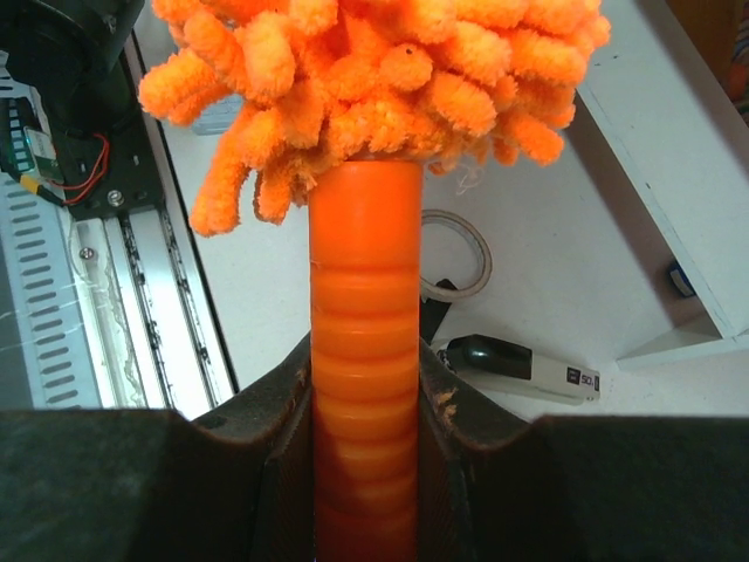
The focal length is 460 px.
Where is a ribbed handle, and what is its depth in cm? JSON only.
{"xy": [365, 204], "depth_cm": 8.5}
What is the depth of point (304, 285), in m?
0.394
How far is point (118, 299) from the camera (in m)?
0.352
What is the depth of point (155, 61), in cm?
42.4
